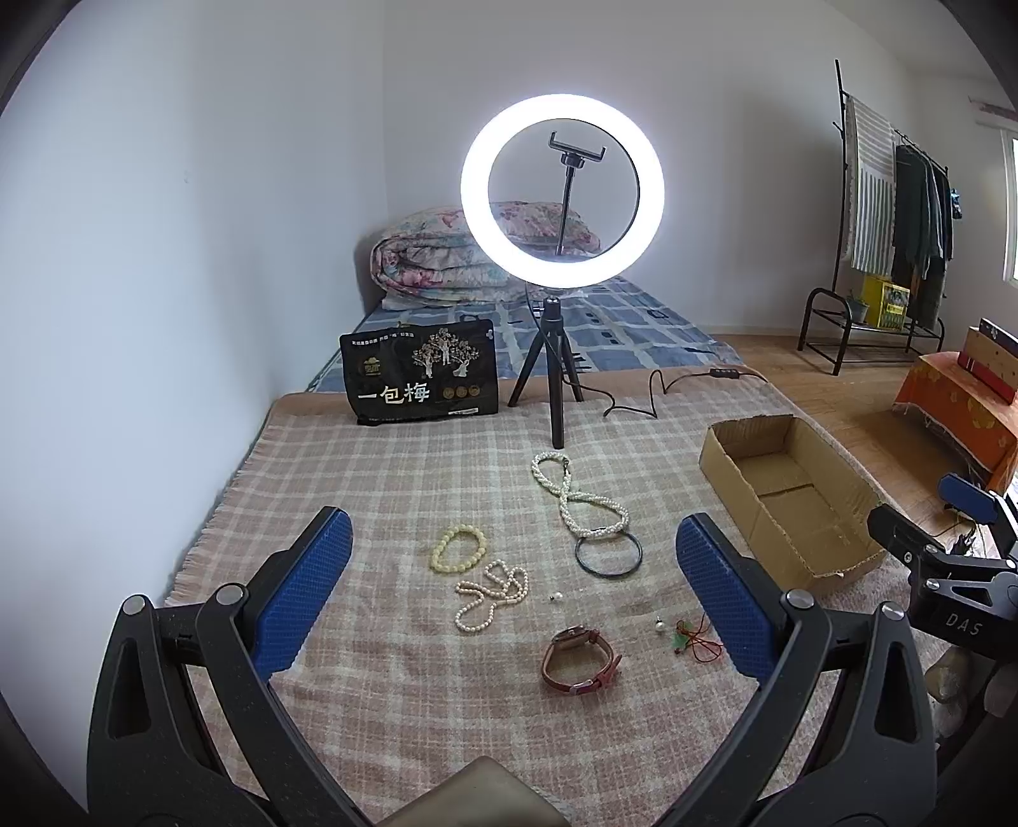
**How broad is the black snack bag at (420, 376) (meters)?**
0.147 meters

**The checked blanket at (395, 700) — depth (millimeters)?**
236 millimeters

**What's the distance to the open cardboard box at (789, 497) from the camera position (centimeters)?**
40.1 centimeters

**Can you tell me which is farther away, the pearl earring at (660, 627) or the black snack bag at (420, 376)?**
the black snack bag

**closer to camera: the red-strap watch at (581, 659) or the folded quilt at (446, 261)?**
the red-strap watch

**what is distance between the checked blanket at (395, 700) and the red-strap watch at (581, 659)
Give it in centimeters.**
15.7 centimeters

